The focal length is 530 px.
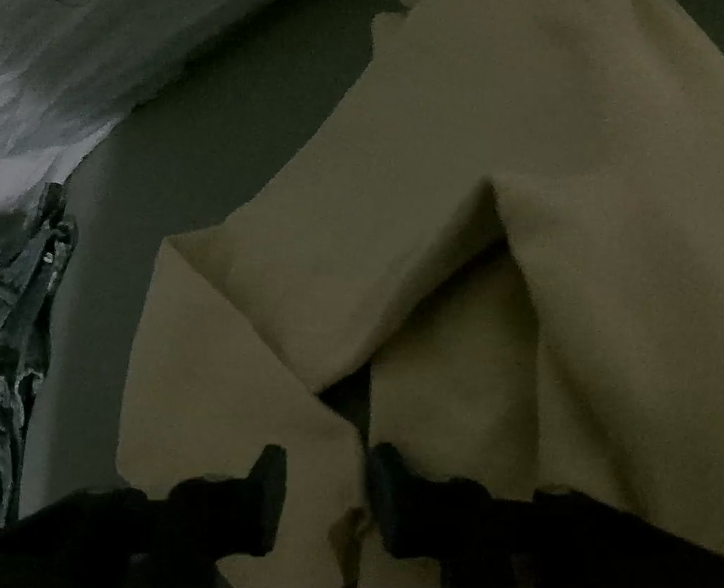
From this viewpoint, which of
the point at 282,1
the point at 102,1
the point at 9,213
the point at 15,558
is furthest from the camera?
the point at 9,213

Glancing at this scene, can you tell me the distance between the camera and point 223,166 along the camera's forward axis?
0.32 meters

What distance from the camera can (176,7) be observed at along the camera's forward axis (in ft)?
0.99

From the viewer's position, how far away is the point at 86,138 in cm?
50.2

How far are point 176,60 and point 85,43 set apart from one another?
7.7 centimetres

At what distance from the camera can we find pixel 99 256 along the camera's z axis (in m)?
0.41

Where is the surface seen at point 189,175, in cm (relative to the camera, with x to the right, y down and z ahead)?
(-11.7, -8.2, 34.3)

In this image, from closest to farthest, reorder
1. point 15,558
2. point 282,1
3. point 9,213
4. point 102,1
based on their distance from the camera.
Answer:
point 15,558, point 102,1, point 282,1, point 9,213

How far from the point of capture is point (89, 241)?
0.43 metres

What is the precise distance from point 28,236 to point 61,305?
5.57 inches

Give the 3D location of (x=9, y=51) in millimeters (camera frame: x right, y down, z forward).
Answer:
(-278, -200, 322)

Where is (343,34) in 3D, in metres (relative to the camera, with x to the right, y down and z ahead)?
(-0.009, -0.152, 0.282)

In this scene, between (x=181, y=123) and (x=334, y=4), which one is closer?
(x=334, y=4)

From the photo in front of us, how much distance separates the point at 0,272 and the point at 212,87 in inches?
12.28

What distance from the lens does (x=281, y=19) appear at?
13.26 inches

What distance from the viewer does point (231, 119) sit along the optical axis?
331mm

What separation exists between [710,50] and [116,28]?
358 millimetres

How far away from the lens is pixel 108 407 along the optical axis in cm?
31.4

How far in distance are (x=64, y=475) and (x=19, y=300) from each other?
208 millimetres

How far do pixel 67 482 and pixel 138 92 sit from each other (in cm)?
33.3

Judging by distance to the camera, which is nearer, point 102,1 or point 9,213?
point 102,1

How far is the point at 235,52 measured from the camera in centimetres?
36.5

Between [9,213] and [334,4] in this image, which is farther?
[9,213]
